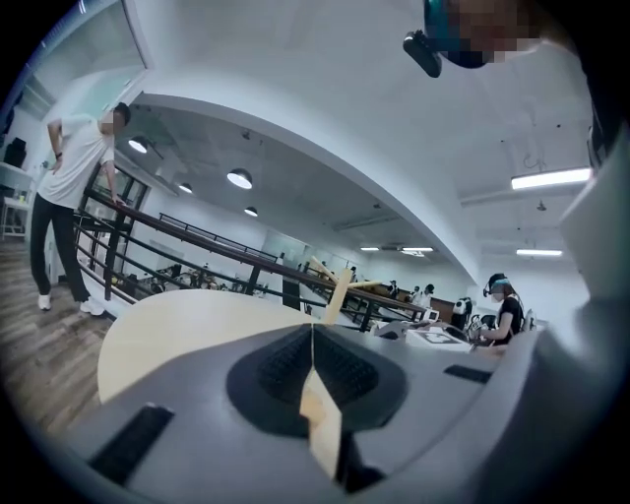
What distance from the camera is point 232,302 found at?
27.41 inches

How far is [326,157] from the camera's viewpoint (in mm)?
1323

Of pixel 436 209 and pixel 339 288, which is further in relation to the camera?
pixel 436 209

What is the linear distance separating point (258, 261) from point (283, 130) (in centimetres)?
118.3

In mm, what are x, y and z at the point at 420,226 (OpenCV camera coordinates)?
(1590, -374, 1919)

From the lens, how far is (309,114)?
1.18 m

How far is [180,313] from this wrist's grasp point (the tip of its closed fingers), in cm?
58.6

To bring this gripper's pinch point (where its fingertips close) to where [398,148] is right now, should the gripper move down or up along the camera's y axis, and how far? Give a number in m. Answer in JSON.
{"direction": "up", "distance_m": 1.502}

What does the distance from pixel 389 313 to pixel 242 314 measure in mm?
2996

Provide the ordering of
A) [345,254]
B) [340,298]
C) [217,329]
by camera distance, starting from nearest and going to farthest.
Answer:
[340,298] → [217,329] → [345,254]

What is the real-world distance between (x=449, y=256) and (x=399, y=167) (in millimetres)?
2186

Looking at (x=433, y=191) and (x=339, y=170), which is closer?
(x=339, y=170)

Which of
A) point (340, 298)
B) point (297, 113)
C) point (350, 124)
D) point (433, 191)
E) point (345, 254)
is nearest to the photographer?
point (340, 298)

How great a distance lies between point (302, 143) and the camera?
1.22 m

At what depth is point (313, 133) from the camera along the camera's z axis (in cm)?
119.1

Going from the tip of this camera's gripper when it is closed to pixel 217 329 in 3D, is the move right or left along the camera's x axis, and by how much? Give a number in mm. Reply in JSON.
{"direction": "left", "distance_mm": 345}

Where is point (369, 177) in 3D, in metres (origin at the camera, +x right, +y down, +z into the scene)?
(0.589, -0.788, 1.423)

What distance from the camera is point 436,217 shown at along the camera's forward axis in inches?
78.75

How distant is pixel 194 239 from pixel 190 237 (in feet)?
0.12

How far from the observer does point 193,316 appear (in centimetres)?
42.6

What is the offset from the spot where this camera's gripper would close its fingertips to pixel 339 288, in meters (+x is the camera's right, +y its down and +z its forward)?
(0.038, 0.015, 0.157)

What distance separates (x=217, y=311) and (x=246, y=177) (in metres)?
2.57

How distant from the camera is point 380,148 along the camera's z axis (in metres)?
1.53

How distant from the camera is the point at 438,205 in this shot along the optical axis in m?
2.06

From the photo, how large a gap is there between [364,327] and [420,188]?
2088 millimetres

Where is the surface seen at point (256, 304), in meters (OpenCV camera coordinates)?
(-0.334, 0.307, 0.805)

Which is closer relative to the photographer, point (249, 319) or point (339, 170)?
point (249, 319)
